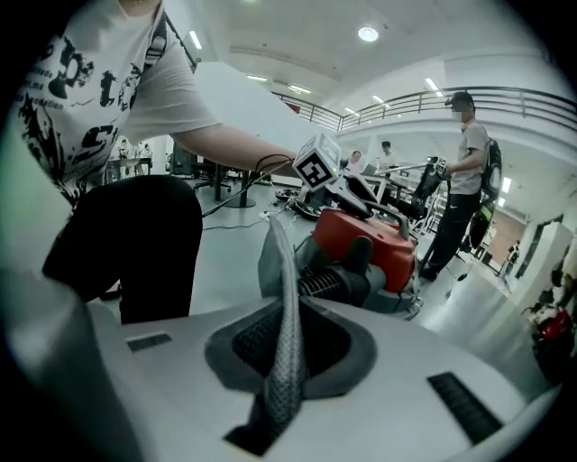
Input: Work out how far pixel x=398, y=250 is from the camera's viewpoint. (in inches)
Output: 7.2
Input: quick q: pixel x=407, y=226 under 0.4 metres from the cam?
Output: yes
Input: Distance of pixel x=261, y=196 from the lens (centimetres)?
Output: 237.3
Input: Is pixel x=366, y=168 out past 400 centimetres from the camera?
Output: no
